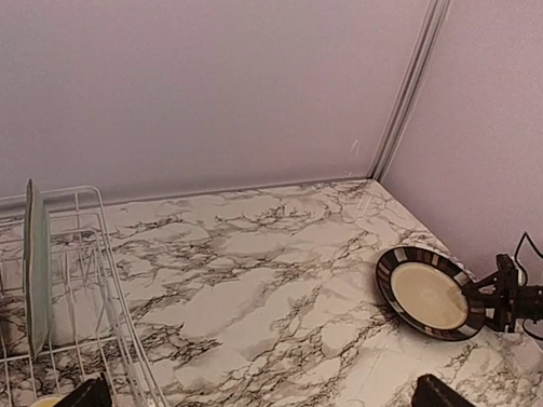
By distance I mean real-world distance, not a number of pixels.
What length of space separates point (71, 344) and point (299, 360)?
29.4cm

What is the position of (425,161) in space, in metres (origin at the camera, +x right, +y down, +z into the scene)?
(0.375, -0.103, 0.828)

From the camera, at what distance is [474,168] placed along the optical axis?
0.713m

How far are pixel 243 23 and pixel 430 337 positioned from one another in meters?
0.584

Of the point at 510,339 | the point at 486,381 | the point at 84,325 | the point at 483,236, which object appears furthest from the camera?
the point at 483,236

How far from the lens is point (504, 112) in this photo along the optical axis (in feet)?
2.059

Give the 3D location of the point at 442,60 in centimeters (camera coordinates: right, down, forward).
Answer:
(39.7, -33.1, 74.1)

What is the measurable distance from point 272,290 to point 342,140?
0.439 meters

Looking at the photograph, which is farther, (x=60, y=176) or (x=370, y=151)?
(x=370, y=151)

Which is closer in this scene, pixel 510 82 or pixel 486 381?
pixel 486 381

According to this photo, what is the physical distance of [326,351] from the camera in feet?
1.537

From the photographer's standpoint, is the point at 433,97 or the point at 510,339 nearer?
the point at 510,339

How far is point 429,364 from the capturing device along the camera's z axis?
478mm

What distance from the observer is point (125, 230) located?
1.876 feet

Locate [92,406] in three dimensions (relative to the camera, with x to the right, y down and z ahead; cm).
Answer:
(-4.8, 5.4, 7.9)

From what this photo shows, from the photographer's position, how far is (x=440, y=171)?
793 millimetres

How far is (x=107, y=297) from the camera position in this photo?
0.455m

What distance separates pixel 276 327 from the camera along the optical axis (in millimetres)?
484

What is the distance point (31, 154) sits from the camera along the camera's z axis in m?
0.510

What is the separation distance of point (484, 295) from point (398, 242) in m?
0.225

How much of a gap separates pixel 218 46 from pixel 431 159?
55.1 centimetres

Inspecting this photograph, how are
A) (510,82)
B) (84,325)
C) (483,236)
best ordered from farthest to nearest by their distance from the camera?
(483,236)
(510,82)
(84,325)

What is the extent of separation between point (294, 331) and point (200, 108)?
404mm
